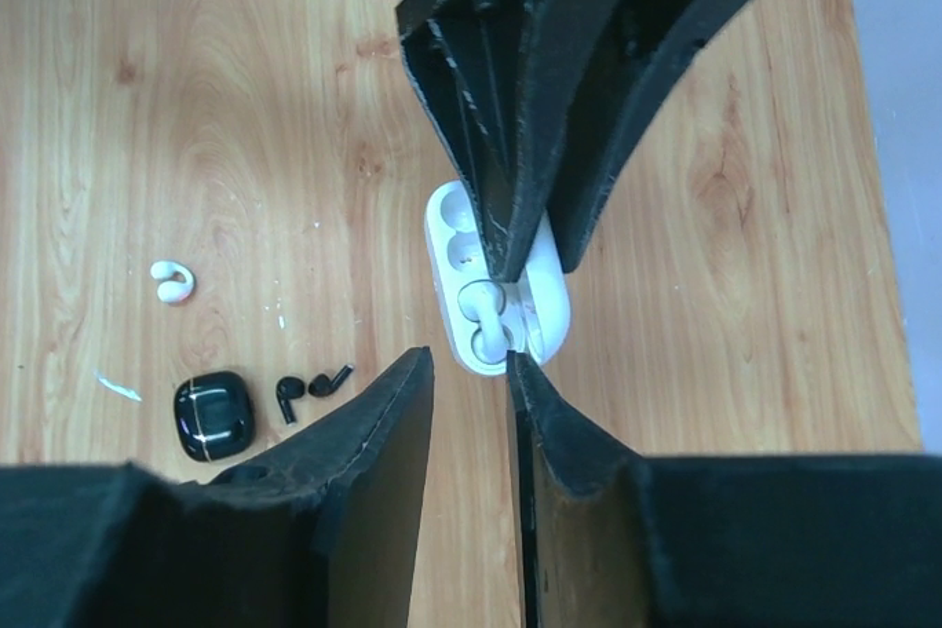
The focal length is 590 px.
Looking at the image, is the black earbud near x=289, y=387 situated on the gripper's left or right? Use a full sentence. Measured against the claw, the black earbud near x=289, y=387 lies left.
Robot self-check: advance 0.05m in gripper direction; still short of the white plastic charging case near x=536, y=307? No.
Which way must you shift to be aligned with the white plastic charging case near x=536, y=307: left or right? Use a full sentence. Measured against the claw, the white plastic charging case near x=536, y=307 lies right.
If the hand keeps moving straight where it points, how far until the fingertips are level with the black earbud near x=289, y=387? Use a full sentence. Along the tool axis, the black earbud near x=289, y=387 sits beyond the tool tip by 115mm.
